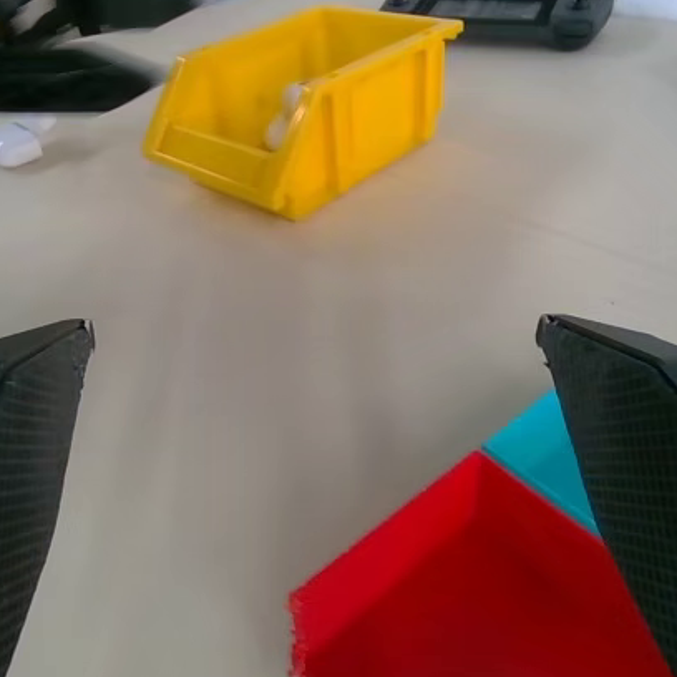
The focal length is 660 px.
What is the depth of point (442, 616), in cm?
18.9
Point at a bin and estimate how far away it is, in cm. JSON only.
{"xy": [367, 68], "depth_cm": 36.9}
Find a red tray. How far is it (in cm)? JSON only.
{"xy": [478, 591], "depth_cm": 19.3}
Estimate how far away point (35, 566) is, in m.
0.077
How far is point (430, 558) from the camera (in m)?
0.202
